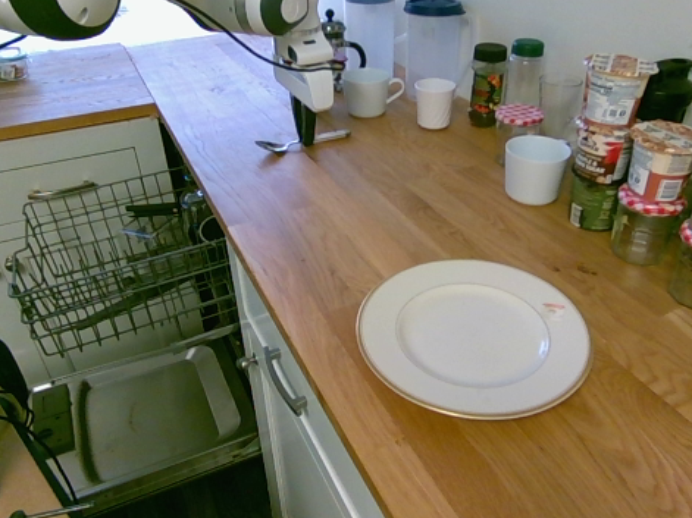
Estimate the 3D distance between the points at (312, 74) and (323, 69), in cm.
2.3
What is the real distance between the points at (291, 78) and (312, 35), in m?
0.097
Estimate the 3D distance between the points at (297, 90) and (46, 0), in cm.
54.7
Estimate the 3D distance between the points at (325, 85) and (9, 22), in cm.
50.1
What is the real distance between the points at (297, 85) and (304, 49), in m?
0.085
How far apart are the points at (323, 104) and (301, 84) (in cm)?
5.8
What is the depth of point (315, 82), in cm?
94.6
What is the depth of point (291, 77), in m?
1.024
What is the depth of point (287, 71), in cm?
103.8
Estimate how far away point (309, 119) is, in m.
1.044
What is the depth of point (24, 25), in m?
0.518
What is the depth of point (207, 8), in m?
0.875
